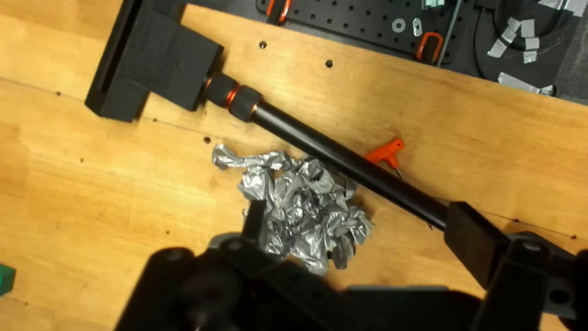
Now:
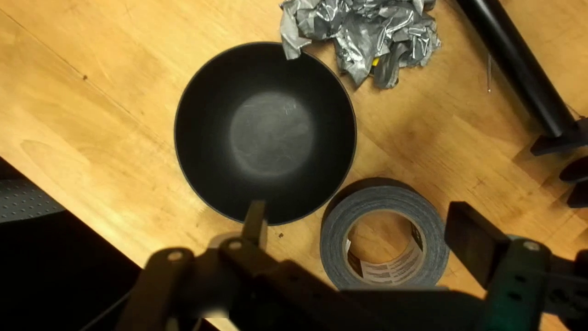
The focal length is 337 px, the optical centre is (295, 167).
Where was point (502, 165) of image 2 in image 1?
[469, 278]
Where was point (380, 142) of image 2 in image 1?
hidden
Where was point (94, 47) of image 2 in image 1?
[114, 307]
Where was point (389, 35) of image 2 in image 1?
[331, 233]
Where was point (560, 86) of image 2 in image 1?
[485, 204]
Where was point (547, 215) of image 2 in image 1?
hidden
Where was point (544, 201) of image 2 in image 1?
hidden
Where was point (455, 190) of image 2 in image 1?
hidden
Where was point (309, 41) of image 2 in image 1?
hidden
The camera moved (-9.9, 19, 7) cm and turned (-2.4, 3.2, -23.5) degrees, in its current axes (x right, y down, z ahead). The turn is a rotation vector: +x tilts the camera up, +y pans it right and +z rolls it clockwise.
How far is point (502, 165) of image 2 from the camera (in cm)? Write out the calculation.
In image 1: (469, 278)
Lens distortion: small
Corrected for the turn = (469, 278) rotated by (2.4, -3.2, 23.5) degrees = (391, 314)
Parallax in y = 314 − 165 = 149 px
Pixels from centre = 314 − 167 = 147 px
Depth = (focal length × move down − pixels from centre × move ahead) ÷ parallax = (337 × 19 − 147 × 7) ÷ 149 = (6403 − 1029) ÷ 149 = 5374 ÷ 149 = 36.1 cm
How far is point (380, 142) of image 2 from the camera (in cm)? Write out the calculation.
In image 1: hidden, so can't triangulate
Depth by eye ≈ 36.8 cm
